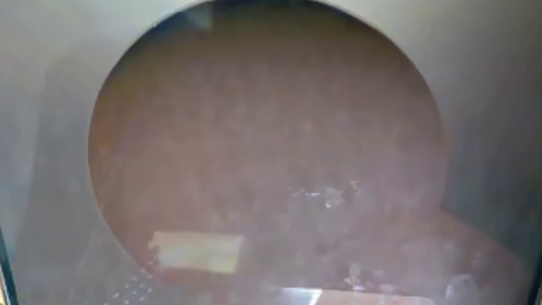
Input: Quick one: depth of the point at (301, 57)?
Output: It's 71 mm away.
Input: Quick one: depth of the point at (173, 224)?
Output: It's 79 mm away.
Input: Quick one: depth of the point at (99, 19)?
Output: It's 69 mm away.
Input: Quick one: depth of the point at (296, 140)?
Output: It's 75 mm away.
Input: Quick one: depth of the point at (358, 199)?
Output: It's 77 mm away.
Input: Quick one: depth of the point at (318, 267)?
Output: It's 81 mm away.
